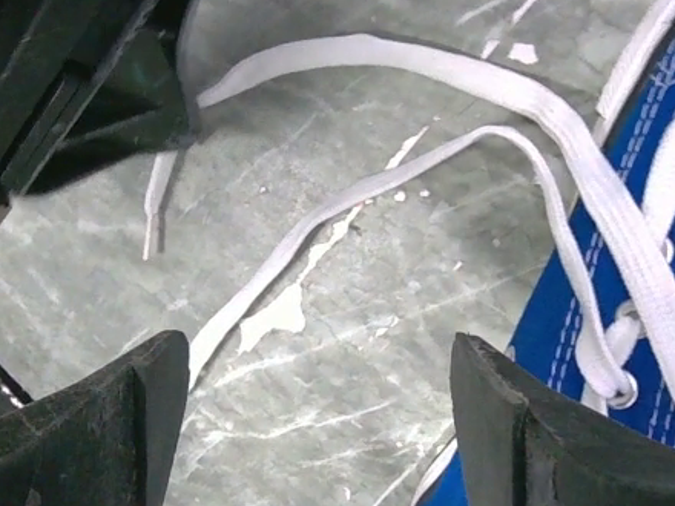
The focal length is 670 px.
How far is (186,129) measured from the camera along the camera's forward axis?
0.23m

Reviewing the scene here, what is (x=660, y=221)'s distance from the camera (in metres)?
0.15

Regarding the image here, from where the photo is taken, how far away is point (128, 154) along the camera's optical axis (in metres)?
0.22

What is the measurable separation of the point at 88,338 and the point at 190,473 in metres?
0.07

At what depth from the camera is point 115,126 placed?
0.20m

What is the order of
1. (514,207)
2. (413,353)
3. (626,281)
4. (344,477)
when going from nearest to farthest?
(626,281)
(514,207)
(413,353)
(344,477)

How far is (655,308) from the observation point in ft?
0.47

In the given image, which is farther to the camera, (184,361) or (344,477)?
(344,477)

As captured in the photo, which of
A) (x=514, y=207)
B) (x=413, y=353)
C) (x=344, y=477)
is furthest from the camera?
(x=344, y=477)

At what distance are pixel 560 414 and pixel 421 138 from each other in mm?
143

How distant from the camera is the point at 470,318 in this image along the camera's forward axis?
0.23 meters

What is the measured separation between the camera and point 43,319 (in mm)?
301

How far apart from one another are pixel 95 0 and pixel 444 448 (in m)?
0.18

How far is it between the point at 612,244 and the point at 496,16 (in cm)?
8.9

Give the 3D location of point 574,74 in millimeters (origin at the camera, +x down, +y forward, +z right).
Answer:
(-54, 202, 72)

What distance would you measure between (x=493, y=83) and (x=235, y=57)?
9.2 cm

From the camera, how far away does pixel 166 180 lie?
0.26 metres

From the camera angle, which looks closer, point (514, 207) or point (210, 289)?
point (514, 207)

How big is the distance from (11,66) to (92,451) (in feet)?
0.27

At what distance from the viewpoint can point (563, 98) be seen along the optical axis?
8.05 inches

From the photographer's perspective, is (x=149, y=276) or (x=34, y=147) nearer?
(x=34, y=147)

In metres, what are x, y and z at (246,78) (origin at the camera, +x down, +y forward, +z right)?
(-0.062, 0.240, -0.033)

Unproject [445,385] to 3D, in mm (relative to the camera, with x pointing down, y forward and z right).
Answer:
(48, 239, 39)
